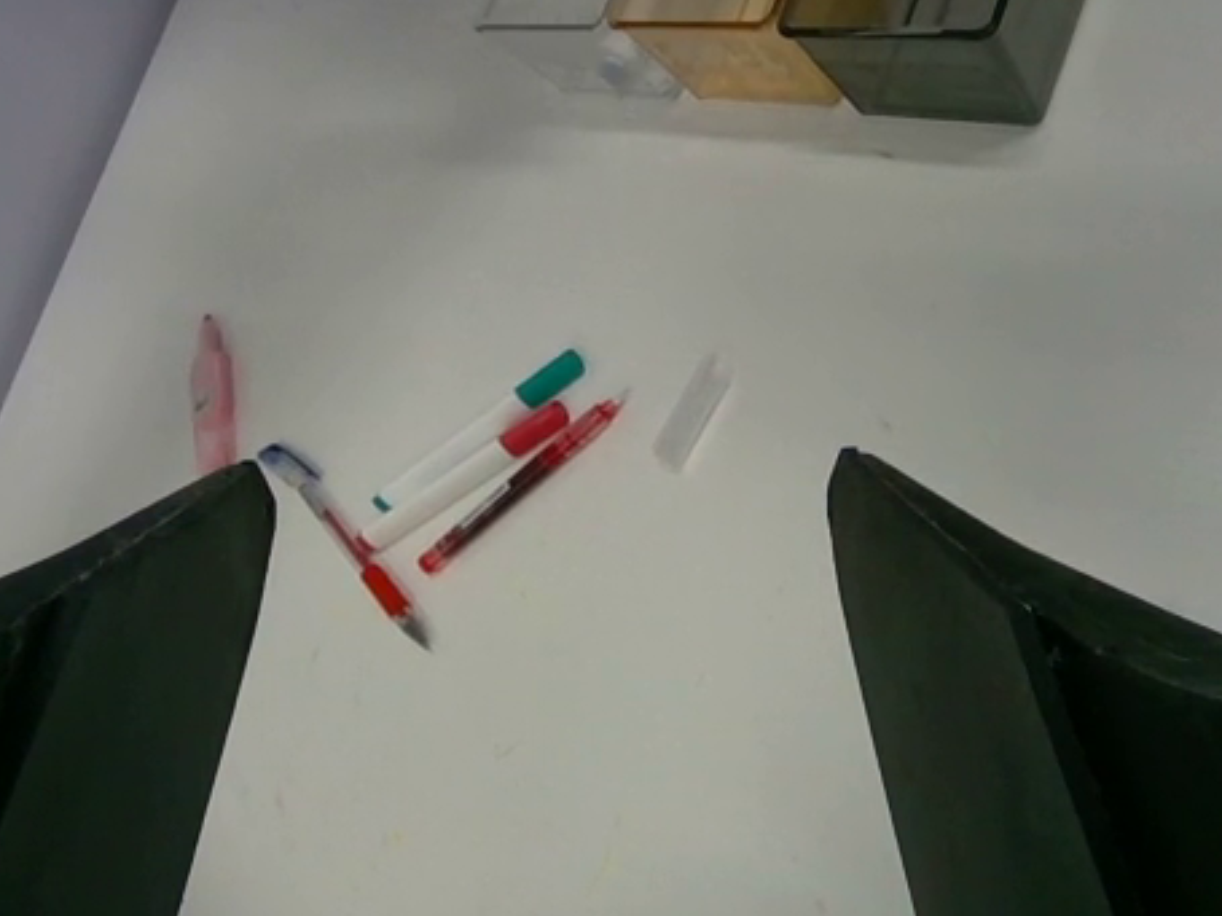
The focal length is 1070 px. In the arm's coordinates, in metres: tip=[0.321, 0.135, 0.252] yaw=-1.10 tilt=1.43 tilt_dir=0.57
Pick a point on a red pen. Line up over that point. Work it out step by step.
Red pen: pixel (594, 423)
Going straight down, the gripper lands at: (1019, 716)
Offset right in the image ≈ -0.140 m
Offset up in the image ≈ 0.131 m
Image right, in the arm's axes = (cos(yaw), sin(yaw)) = (cos(-1.10), sin(-1.10)) = (0.454, -0.891)
Image up, in the arm's axes = (-sin(yaw), cos(yaw)) = (0.891, 0.454)
Move = offset right · image right + offset up · image up = -0.140 · (0.454, -0.891) + 0.131 · (0.891, 0.454) = (0.053, 0.184) m
Target = tip + move = (0.321, 0.135) + (0.053, 0.184) = (0.374, 0.319) m
Length of the move = √(0.053² + 0.184²) = 0.191 m
Already lined up (within 0.02 m)? 0.191 ≥ 0.02, so no
